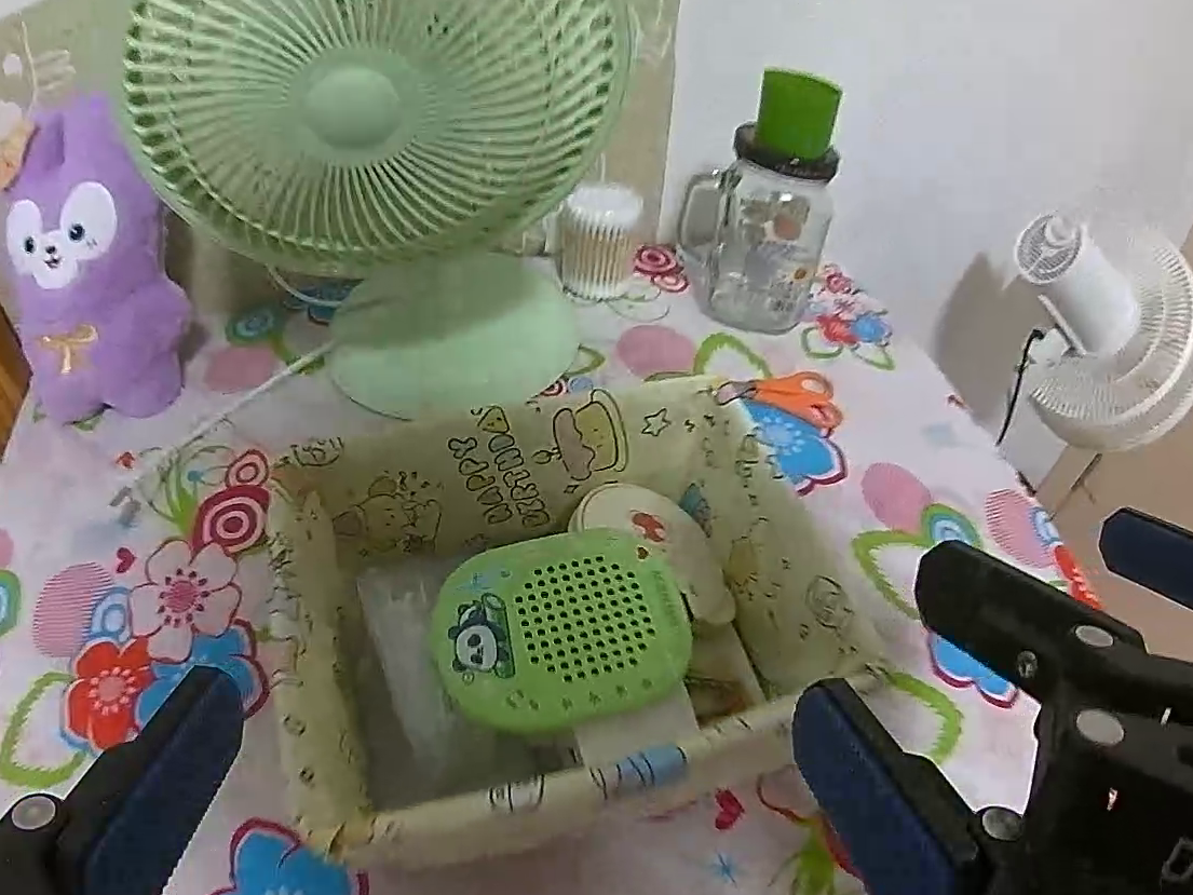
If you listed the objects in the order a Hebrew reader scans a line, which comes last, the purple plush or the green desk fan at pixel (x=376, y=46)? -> the purple plush
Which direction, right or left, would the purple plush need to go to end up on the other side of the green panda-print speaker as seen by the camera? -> right
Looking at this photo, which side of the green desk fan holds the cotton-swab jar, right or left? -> right
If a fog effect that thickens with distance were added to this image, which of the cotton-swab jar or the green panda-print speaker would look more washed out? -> the cotton-swab jar
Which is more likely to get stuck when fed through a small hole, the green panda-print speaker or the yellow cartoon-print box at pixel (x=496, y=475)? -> the yellow cartoon-print box
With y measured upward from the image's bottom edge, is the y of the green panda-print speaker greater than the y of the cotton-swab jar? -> no
